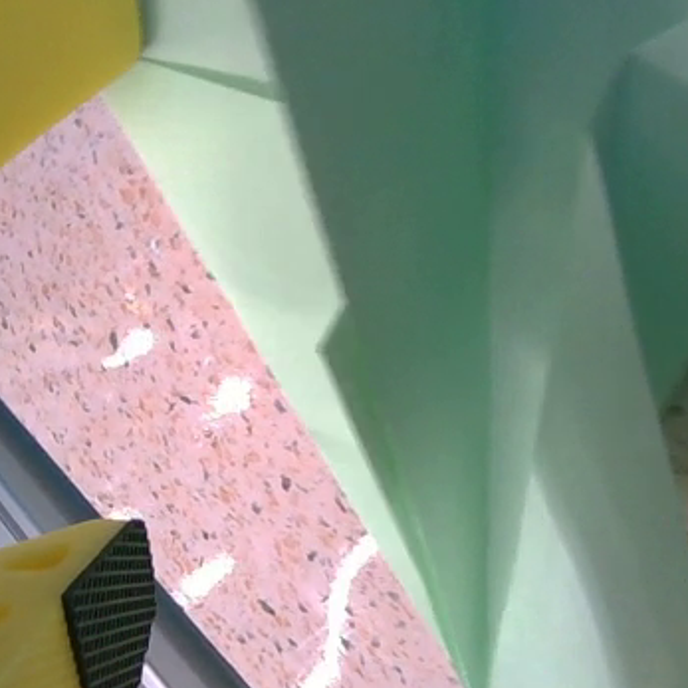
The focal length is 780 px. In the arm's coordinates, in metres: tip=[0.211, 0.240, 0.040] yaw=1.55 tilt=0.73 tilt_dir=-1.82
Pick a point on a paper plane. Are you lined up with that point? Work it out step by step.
Paper plane: at (512, 84)
Spot straight below the gripper: (492, 462)
Gap right in the picture ≈ -0.002 m
Gap up in the picture ≈ 0.054 m
Picture right, in the arm's axes = (cos(yaw), sin(yaw)) = (cos(1.55), sin(1.55)) = (0.021, 1.000)
Picture up, in the arm's axes = (-sin(yaw), cos(yaw)) = (-1.000, 0.021)
Move = gap right × picture right + gap up × picture up = -0.002 × (0.021, 1.000) + 0.054 × (-1.000, 0.021) = (-0.054, -0.001) m
Target = tip + move = (0.211, 0.240) + (-0.054, -0.001) = (0.157, 0.239) m
Distance to move = √((-0.054)² + (-0.001)²) = 0.054 m
Lined up (within 0.02 m)? 0.054 ≥ 0.02, so no
